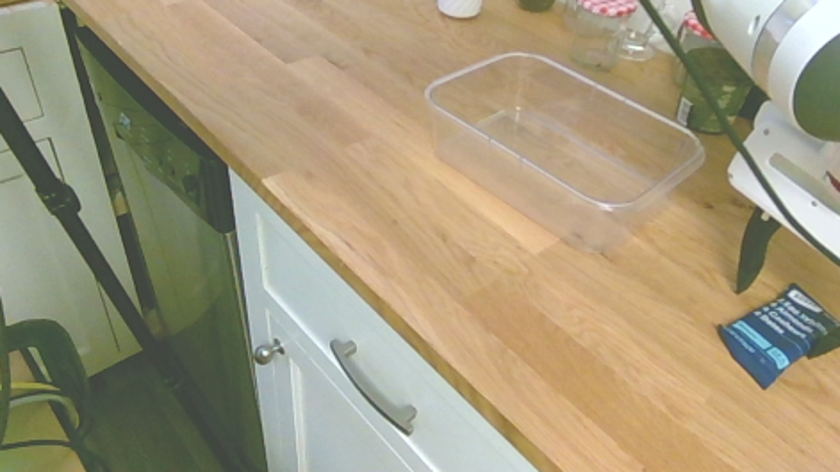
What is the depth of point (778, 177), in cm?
55.7
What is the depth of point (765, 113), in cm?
56.6
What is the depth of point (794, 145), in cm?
53.6
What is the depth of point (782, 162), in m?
0.55
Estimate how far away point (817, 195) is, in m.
0.53
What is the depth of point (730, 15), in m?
0.45
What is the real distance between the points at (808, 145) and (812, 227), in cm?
6.6
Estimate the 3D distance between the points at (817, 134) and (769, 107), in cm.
16.2
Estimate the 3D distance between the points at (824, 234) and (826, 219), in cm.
1.2
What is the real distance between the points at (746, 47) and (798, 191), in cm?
16.5
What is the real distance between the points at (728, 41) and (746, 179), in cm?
16.3
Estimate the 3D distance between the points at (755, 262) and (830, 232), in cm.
8.6
